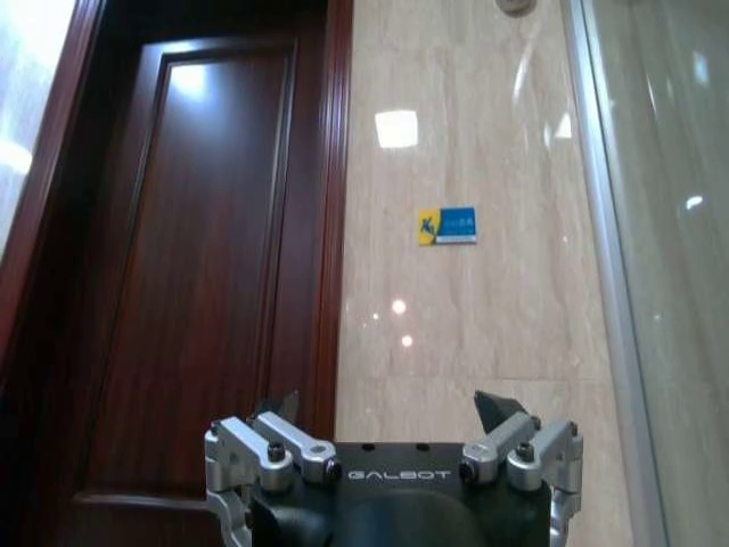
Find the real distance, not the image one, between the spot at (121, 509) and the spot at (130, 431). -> The spot at (130, 431) lies at a distance from the spot at (121, 509) of about 5 inches.
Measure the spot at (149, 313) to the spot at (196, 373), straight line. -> From the spot at (149, 313) to the spot at (196, 373) it is 7 inches.
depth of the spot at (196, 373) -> The camera is separated from the spot at (196, 373) by 34 inches.
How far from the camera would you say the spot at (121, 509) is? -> The camera's distance to the spot at (121, 509) comes out to 31 inches.
